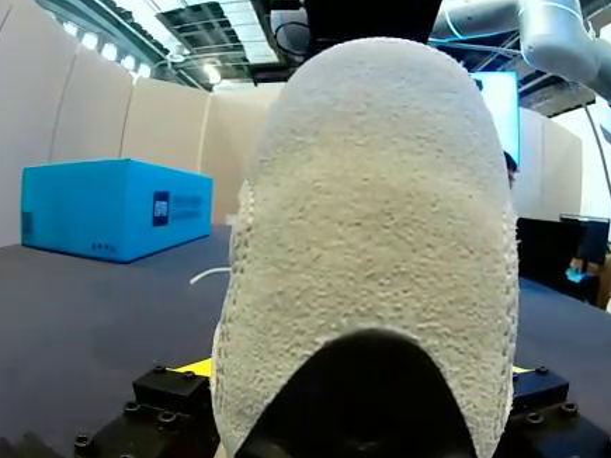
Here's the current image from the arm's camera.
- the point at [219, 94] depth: 252 cm.
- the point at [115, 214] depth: 35 cm.
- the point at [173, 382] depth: 7 cm.
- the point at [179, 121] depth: 238 cm.
